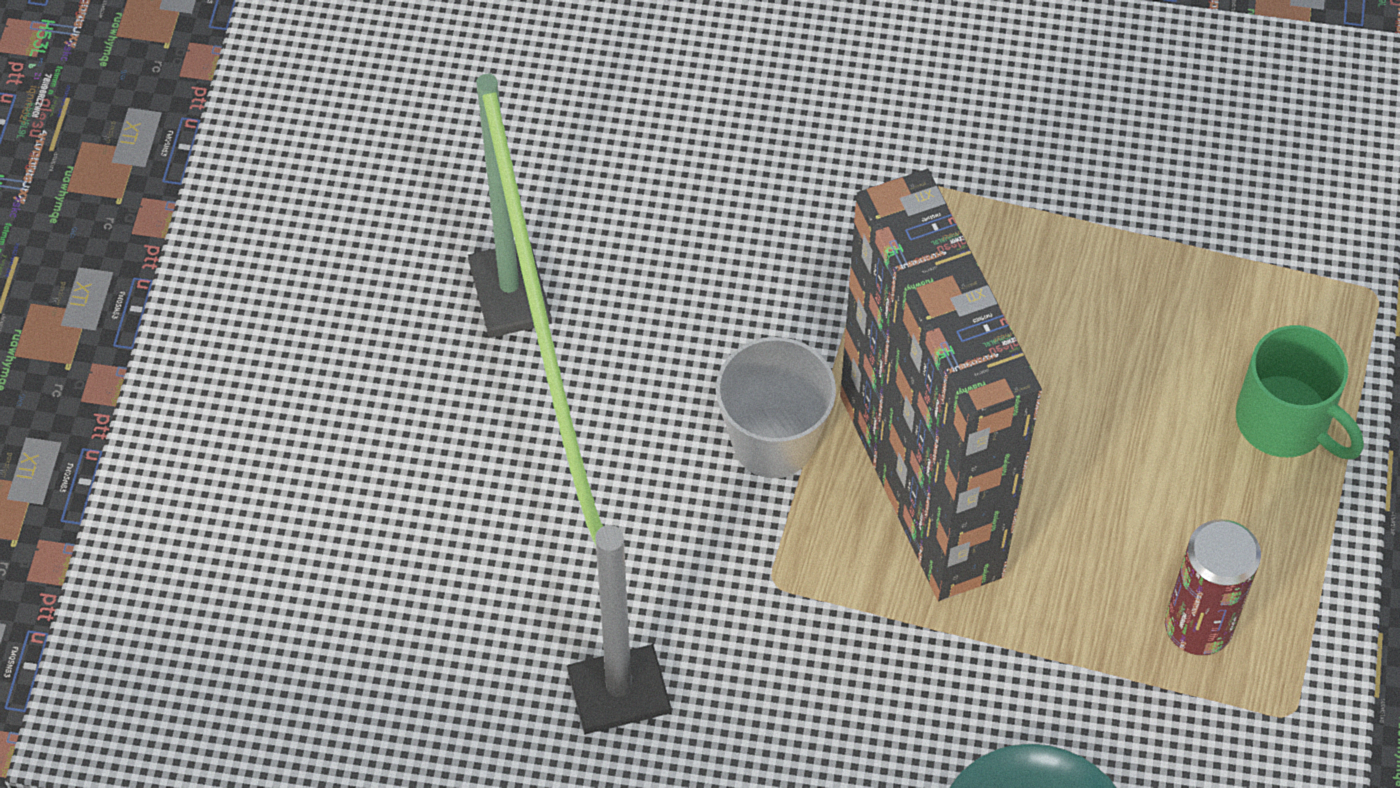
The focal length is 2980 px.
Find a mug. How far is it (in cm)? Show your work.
Location: (1296, 395)
Endpoints: (1298, 455), (1302, 325)
Size in pixels = √((1302 − 1298)² + (455 − 325)²) = 130 px
Actual size ≈ 10.4 cm
Distance = focal length × actual size / size in pixels = 2980 × 10.4 / 130 = 238.4 cm
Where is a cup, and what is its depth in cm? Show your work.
Location: (775, 404)
Endpoints: (759, 339), (801, 467)
Size in pixels = √((801 − 759)² + (467 − 339)²) = 135 px
Actual size ≈ 10.5 cm
Distance = focal length × actual size / size in pixels = 2980 × 10.5 / 135 = 231.8 cm
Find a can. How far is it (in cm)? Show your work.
Location: (1212, 587)
Endpoints: (1178, 575), (1245, 599)
Size in pixels = √((1245 − 1178)² + (599 − 575)²) = 71 px
Actual size ≈ 5.1 cm
Distance = focal length × actual size / size in pixels = 2980 × 5.1 / 71 = 214.1 cm
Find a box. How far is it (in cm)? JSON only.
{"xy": [936, 384], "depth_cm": 208.4}
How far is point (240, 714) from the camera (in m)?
2.249
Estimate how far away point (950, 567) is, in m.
2.245
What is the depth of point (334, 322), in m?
2.416
